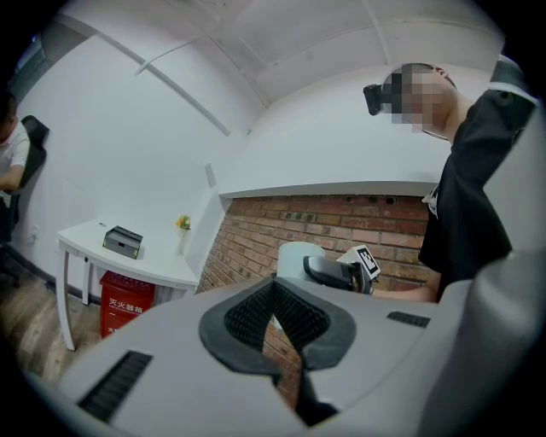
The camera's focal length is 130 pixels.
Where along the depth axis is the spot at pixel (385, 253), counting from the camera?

38.2 cm

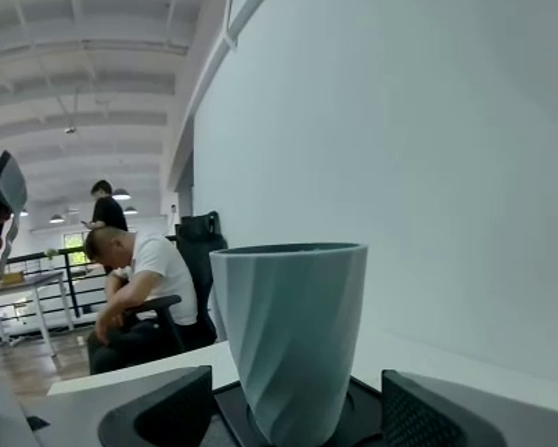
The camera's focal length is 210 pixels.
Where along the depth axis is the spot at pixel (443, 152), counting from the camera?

27.2 cm

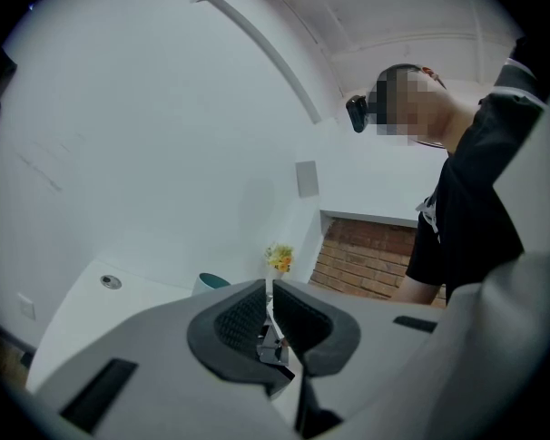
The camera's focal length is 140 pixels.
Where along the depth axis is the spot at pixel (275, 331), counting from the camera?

20.5 cm

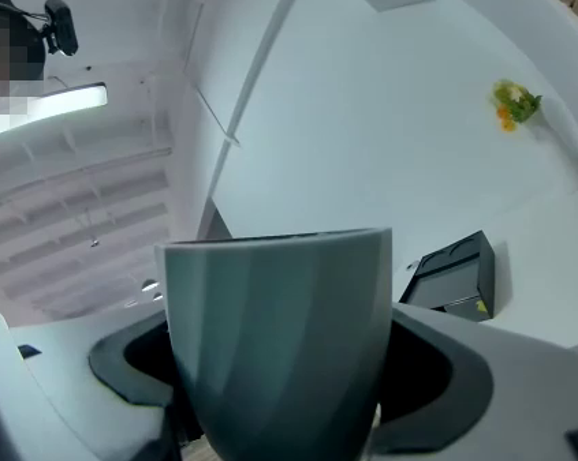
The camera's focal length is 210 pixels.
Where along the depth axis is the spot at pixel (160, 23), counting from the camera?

94.7 cm

